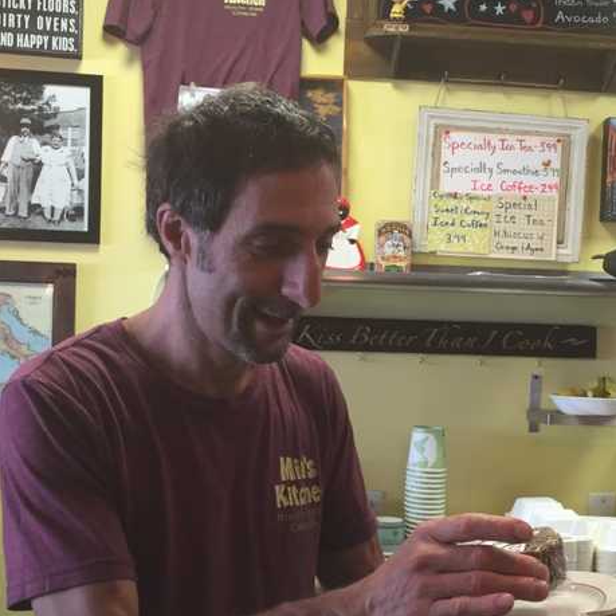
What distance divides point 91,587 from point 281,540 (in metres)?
0.34

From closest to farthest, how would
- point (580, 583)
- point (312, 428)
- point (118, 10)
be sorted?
point (580, 583)
point (312, 428)
point (118, 10)

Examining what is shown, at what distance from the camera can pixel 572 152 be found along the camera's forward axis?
2.80 m

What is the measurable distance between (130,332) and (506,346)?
1.69 meters

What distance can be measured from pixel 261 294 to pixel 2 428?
401 mm

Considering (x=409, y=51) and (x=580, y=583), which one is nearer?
(x=580, y=583)

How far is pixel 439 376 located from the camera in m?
2.84

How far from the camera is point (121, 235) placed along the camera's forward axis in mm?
2723

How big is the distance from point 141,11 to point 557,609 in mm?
2113

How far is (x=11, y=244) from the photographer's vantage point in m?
2.68

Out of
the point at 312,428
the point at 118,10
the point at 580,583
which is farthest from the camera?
the point at 118,10

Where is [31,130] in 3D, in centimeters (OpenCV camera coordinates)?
(-82, -53, 265)

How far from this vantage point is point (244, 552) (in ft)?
4.47

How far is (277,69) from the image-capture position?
8.84 ft

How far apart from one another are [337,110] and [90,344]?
5.19ft

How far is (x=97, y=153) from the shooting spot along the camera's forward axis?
268 cm

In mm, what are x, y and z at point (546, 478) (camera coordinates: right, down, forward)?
(766, 545, 2878)

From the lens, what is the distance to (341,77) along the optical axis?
2.75 metres

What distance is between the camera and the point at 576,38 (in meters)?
2.70

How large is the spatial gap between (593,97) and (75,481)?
7.30ft

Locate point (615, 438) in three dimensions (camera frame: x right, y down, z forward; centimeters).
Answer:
(99, 42, 289)

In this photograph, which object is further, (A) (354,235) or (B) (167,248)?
(A) (354,235)

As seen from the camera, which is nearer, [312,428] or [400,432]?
[312,428]
